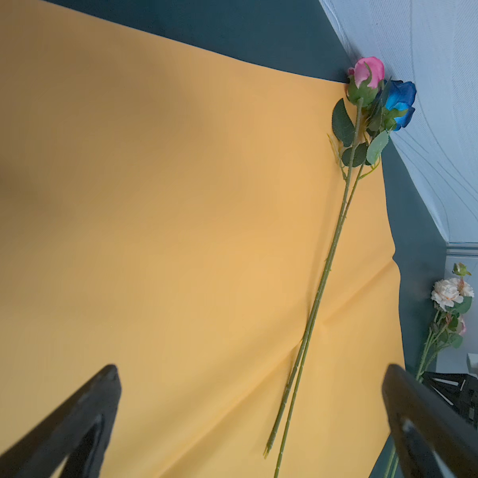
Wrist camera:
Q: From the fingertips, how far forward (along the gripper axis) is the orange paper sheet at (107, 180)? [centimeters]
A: Still 10.9 cm.
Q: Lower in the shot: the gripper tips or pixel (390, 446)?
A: Pixel (390, 446) is lower in the shot.
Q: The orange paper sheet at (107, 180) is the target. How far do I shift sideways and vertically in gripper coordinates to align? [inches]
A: It's 3.6 in to the left and 1.5 in up in the gripper's frame.
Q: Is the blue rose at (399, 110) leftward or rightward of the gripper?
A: My answer: right.
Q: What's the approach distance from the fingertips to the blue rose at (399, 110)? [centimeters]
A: I'd say 34.1 cm.
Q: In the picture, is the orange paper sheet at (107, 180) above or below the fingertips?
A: In the picture, the orange paper sheet at (107, 180) is above the fingertips.
